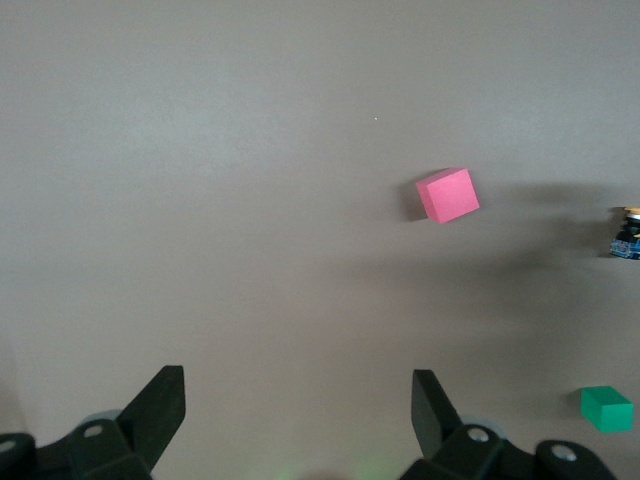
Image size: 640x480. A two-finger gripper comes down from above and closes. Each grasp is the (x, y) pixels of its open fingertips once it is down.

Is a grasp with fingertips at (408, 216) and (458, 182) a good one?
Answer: No

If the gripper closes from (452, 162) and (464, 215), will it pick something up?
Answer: Yes

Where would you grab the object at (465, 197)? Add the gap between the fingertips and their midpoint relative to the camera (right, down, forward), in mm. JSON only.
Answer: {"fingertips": [[435, 165], [455, 221]], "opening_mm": 88, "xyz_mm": [179, -73, 563]}

